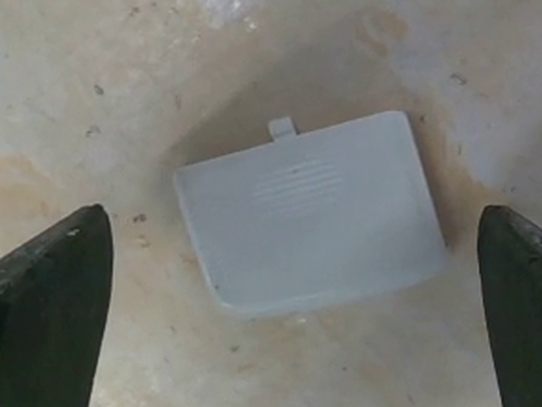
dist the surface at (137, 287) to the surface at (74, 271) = 5 cm
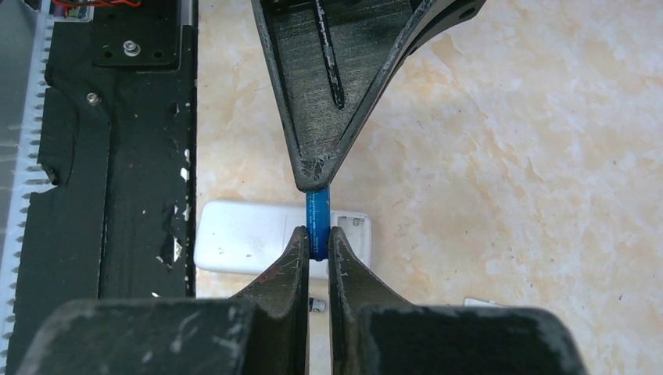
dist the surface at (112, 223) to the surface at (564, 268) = 38 cm
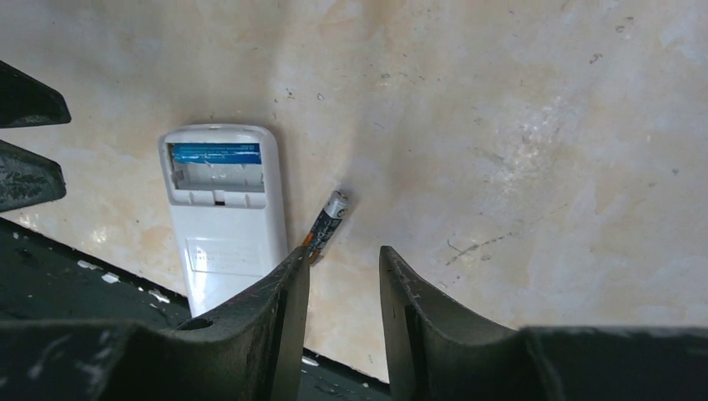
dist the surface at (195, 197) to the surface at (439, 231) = 11 cm
